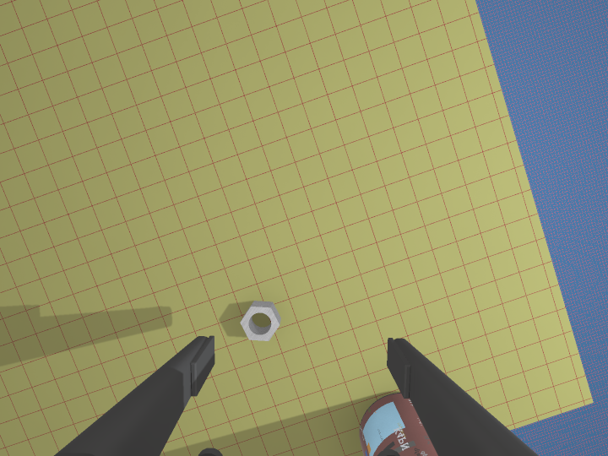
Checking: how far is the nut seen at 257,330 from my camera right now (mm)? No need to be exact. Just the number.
214
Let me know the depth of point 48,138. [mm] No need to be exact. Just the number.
211
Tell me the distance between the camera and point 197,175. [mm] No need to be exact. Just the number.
214
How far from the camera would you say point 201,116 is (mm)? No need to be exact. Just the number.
211
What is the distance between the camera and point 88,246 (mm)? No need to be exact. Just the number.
216
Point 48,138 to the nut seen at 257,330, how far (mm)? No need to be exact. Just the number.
216
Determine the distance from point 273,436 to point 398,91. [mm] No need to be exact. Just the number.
291
